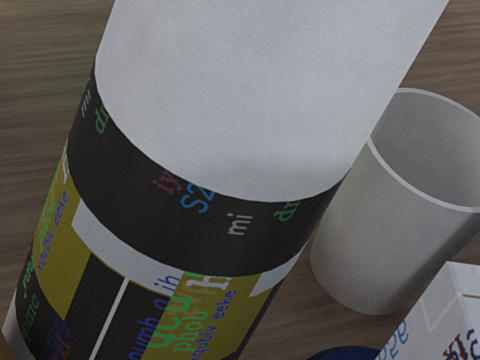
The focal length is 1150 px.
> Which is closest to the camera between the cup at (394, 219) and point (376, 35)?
Point (376, 35).
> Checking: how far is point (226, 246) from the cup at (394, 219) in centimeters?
15.8 centimetres.
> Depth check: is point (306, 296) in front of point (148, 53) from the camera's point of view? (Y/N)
N.
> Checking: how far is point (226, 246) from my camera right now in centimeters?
34.9 centimetres.
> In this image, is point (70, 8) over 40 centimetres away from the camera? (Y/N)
Y.
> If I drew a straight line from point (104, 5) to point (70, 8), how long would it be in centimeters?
2.1 centimetres.
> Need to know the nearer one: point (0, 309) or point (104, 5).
Point (0, 309).
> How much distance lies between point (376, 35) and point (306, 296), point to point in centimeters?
25.6 centimetres.
